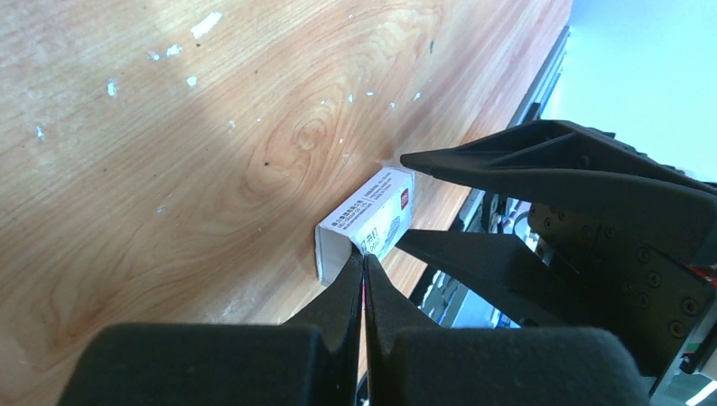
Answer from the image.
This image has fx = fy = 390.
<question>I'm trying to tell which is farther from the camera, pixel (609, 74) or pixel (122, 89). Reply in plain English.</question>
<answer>The farther one is pixel (609, 74).</answer>
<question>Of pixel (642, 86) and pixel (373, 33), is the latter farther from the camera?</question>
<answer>No</answer>
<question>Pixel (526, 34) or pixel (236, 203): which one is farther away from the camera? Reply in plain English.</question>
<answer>Pixel (526, 34) sits farther back.</answer>
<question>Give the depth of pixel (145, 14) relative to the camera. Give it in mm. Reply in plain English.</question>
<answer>Looks like 79 millimetres.</answer>
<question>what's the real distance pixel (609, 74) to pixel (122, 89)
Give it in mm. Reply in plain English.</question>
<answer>About 740 millimetres.</answer>
